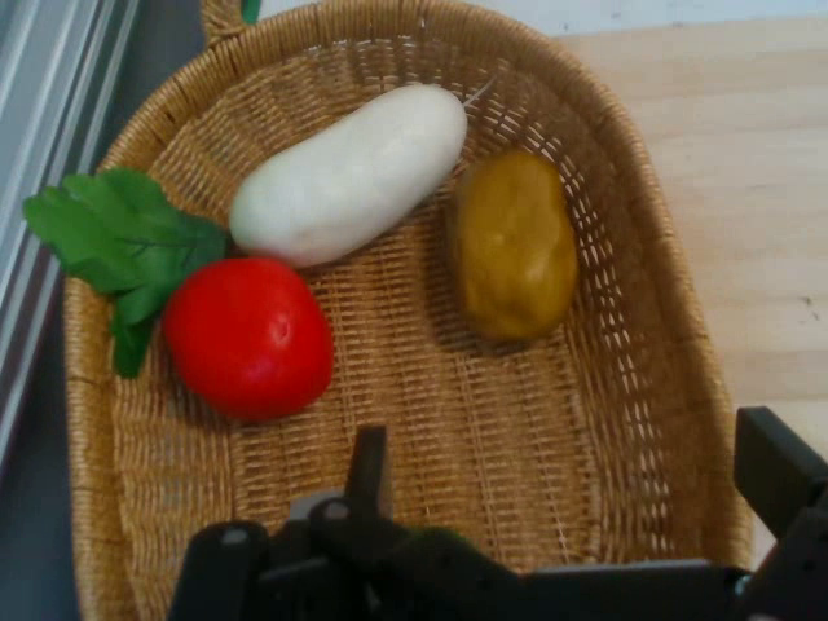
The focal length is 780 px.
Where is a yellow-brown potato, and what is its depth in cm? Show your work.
Position in the image: (510, 229)
Opposite edges: (491, 158), (532, 337)
Apparent span = √((532 - 491)² + (337 - 158)²) = 184 px
Physical span ≈ 8.7 cm
Depth = focal length · physical span / apparent span = 780 · 8.7 / 184 = 36.9 cm
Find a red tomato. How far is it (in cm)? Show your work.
Position in the image: (246, 326)
Opposite edges: (211, 264), (286, 414)
Apparent span = √((286 - 211)² + (414 - 264)²) = 168 px
Physical span ≈ 7.5 cm
Depth = focal length · physical span / apparent span = 780 · 7.5 / 168 = 34.8 cm
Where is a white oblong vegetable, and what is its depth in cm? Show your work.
Position in the image: (326, 194)
Opposite edges: (239, 245), (465, 117)
Apparent span = √((465 - 239)² + (245 - 117)²) = 260 px
Physical span ≈ 12.7 cm
Depth = focal length · physical span / apparent span = 780 · 12.7 / 260 = 38.1 cm
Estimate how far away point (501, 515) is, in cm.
36.3
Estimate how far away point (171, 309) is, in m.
0.345
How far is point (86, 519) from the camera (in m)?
0.316
